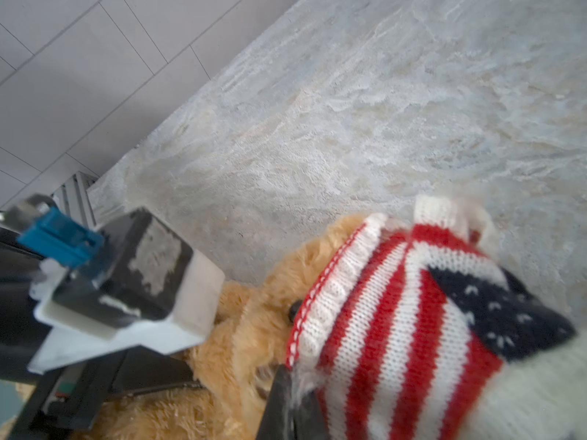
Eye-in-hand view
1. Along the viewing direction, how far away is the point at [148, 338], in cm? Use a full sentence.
The estimated depth of the point at [148, 338] from the camera is 10.0cm.
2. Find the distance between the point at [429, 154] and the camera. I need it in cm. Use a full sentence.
The point at [429, 154] appears at a camera distance of 29.5cm.
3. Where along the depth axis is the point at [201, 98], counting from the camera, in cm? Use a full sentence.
The point at [201, 98] is at a depth of 51.6cm.
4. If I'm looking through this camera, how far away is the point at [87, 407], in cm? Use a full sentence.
From the lens, the point at [87, 407] is about 11.5cm away.
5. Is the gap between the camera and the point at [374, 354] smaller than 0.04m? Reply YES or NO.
NO.
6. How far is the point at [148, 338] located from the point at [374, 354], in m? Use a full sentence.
The direct distance between the point at [148, 338] and the point at [374, 354] works out to 0.095m.
